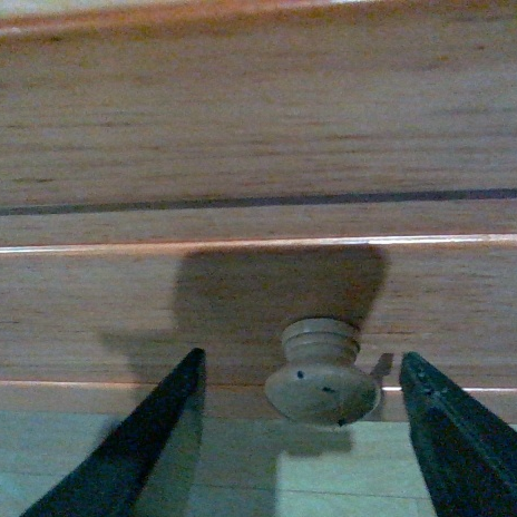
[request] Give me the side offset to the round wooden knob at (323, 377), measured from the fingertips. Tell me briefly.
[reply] Maybe 0.4 cm right.
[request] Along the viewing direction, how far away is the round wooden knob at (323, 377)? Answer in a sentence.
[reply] That's 9.0 cm.
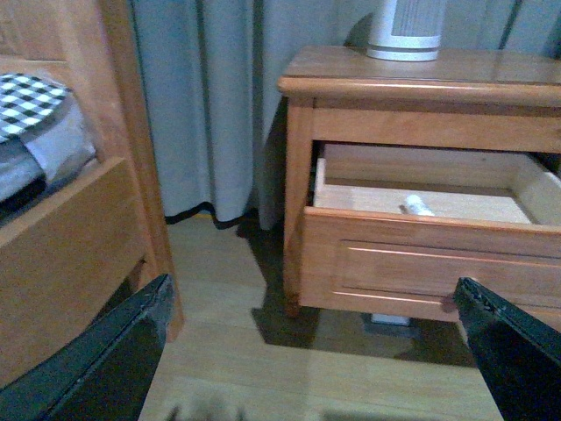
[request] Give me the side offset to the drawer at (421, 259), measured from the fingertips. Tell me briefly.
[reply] Maybe 15.2 cm right.
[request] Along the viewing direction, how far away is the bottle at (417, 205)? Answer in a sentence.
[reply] That's 50.4 cm.
